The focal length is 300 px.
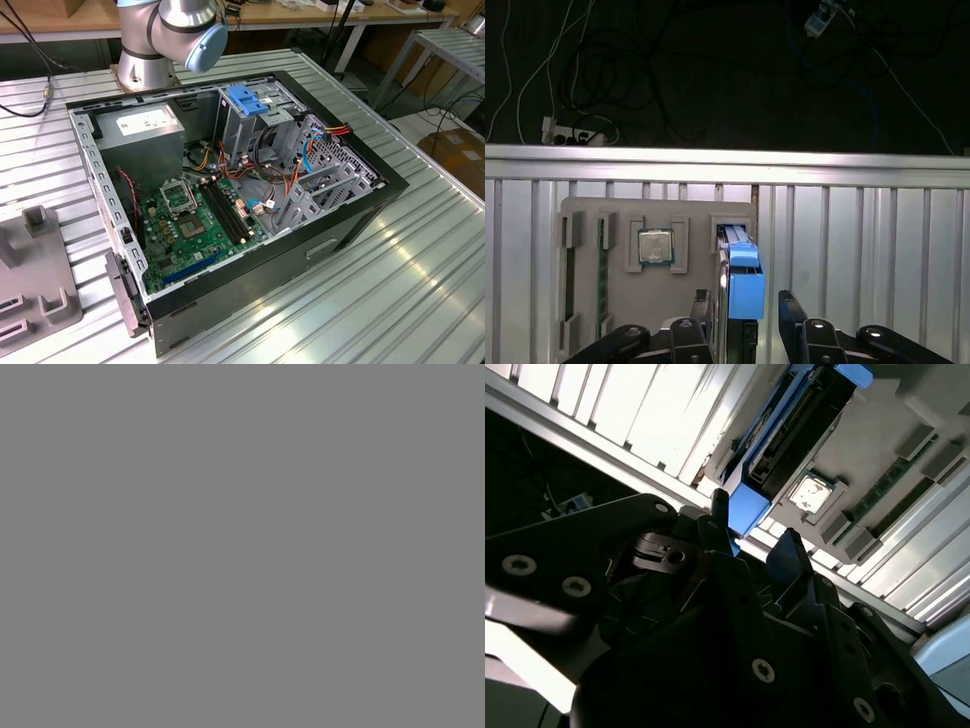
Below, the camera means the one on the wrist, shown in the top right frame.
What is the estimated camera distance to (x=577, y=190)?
32.4cm

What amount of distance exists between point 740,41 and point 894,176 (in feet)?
3.28

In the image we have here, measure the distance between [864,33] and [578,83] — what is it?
44.86 inches

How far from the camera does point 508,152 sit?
321 millimetres

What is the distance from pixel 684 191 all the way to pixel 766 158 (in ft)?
0.32

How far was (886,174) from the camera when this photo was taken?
340 millimetres

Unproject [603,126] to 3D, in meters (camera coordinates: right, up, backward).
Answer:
(-0.480, 0.230, -1.149)

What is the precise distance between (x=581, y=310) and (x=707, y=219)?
6.55 inches

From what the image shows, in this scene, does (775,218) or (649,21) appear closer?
(775,218)

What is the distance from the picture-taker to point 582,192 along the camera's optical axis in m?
0.33

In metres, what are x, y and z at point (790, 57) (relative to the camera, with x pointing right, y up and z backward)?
(0.249, 0.506, -1.173)

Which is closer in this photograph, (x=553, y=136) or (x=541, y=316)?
(x=541, y=316)

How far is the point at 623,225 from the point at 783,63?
3.470 ft

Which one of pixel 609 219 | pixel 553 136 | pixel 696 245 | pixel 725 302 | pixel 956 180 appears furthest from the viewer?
pixel 553 136

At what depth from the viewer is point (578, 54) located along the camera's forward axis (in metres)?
1.15

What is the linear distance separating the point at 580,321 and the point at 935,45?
1.52 meters

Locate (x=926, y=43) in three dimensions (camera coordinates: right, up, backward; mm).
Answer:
(809, 577, -1200)

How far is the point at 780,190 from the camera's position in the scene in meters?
0.34

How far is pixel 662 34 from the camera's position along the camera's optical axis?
114.8 centimetres

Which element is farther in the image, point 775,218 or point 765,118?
point 765,118

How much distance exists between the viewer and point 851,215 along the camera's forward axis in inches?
13.35

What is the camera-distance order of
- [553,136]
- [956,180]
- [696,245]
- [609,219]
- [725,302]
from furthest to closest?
[553,136] > [956,180] > [696,245] > [609,219] > [725,302]

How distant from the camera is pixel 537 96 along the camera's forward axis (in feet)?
3.75
